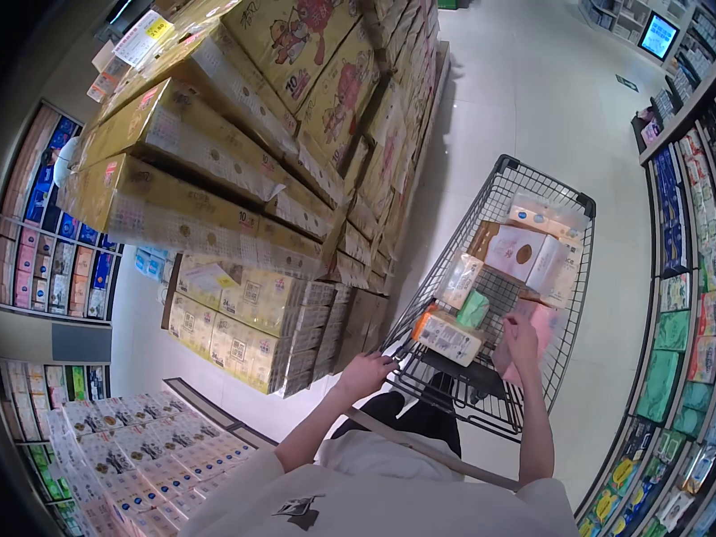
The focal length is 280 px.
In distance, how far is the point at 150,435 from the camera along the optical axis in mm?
990

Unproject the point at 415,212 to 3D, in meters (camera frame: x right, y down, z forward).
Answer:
(0.337, -0.332, 1.590)

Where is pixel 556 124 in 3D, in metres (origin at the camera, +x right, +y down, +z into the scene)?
(1.360, -1.040, 1.357)

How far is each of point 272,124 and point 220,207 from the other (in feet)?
0.50

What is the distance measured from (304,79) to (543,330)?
0.86m

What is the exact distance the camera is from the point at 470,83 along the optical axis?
157.9 cm

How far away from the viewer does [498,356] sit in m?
0.84

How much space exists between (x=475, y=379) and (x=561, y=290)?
35.5 centimetres

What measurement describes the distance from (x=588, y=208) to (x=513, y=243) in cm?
29.0

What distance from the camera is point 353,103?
2.109ft

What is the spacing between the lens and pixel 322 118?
0.54m

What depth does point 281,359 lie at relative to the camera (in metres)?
0.64

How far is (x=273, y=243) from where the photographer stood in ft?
1.56

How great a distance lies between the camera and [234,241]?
0.37m

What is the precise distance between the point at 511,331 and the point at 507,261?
258 mm

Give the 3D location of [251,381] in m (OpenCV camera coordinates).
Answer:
(-0.267, 0.274, 0.603)

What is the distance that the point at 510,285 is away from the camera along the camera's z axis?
0.92 m
